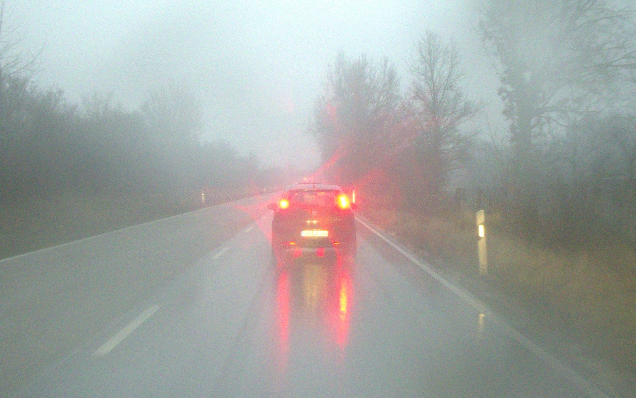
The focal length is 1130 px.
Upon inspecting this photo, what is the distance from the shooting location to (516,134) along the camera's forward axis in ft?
94.7

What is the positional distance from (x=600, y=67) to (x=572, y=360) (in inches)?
646

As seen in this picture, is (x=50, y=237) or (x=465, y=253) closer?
(x=465, y=253)

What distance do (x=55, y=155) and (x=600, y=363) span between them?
36842mm

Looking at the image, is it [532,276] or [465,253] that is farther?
[465,253]

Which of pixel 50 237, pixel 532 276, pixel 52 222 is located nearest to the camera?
pixel 532 276

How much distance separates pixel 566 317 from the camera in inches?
501

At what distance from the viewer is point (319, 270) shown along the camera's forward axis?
21.2 meters

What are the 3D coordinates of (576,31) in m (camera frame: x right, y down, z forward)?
(6.45, -4.01, 28.05)

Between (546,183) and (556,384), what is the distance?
65.6ft

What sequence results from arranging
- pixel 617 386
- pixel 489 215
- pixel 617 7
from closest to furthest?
pixel 617 386
pixel 489 215
pixel 617 7

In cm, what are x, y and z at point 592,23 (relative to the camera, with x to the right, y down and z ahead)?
(680, -418, 2787)

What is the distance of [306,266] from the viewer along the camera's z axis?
21.2m

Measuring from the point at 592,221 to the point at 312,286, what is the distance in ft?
24.6

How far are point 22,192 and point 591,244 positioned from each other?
2083cm

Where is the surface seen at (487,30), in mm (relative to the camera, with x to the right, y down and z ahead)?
(4638, -4405, 30696)

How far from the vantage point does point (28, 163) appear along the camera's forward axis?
40449 mm

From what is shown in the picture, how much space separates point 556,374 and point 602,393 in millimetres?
1043

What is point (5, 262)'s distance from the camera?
21.1 meters

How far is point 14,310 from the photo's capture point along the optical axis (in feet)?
43.0

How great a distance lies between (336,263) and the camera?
21.1 metres

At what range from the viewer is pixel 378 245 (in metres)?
21.3

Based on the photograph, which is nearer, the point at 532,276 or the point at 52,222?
the point at 532,276
